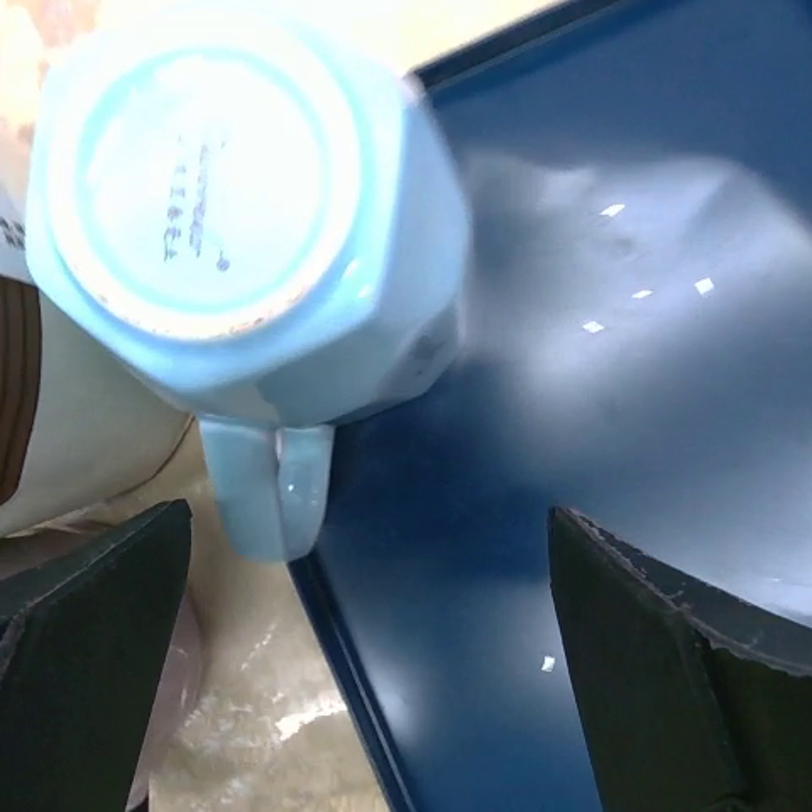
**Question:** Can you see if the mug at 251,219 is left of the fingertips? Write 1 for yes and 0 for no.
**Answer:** 1

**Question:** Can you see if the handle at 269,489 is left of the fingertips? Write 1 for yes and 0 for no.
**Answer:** 1

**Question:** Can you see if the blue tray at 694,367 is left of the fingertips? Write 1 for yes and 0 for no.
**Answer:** 0

